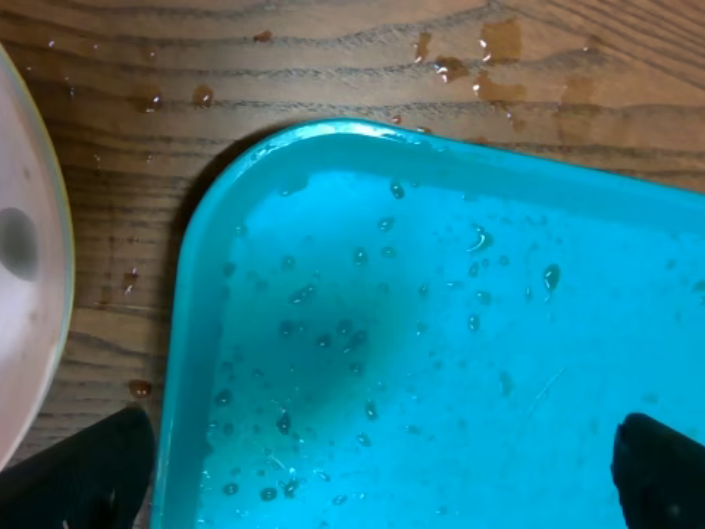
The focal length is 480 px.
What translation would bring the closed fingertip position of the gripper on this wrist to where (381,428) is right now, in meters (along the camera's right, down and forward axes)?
(0.005, 0.027, 0.083)

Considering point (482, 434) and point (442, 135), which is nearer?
point (442, 135)

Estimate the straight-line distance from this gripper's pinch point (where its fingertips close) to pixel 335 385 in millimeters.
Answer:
76

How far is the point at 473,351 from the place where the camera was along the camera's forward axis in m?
0.18

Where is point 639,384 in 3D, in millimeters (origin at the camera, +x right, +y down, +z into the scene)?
(137, 57, 216)

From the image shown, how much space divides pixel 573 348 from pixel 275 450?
0.13 metres

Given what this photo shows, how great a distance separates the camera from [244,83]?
142mm

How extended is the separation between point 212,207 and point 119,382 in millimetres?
62

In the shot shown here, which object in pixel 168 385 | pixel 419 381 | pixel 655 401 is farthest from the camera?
pixel 655 401

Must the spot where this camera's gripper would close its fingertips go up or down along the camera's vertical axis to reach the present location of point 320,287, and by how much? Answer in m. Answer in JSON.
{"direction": "up", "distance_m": 0.027}

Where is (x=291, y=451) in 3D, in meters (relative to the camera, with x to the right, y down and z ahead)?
(-0.021, 0.066, 0.170)

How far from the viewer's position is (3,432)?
4.99 inches

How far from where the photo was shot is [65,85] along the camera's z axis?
0.13 meters

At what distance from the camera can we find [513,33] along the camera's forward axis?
0.536 ft

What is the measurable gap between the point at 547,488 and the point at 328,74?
0.20 m

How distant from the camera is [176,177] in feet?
0.47

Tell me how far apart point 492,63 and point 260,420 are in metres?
0.15

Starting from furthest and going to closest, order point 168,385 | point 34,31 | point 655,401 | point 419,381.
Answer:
point 655,401, point 419,381, point 168,385, point 34,31

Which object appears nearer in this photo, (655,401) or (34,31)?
(34,31)

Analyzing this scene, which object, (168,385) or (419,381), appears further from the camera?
(419,381)

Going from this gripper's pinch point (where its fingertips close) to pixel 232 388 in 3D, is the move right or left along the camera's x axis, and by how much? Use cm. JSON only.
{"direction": "left", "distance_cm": 4.4}

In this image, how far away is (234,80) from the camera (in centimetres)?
14.1

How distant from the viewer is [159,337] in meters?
0.15

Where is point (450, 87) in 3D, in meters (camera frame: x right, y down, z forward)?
(0.034, -0.060, 0.161)

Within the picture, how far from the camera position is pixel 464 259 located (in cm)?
17.4

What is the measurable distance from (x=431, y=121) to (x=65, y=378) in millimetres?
139

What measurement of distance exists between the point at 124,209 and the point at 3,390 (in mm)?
56
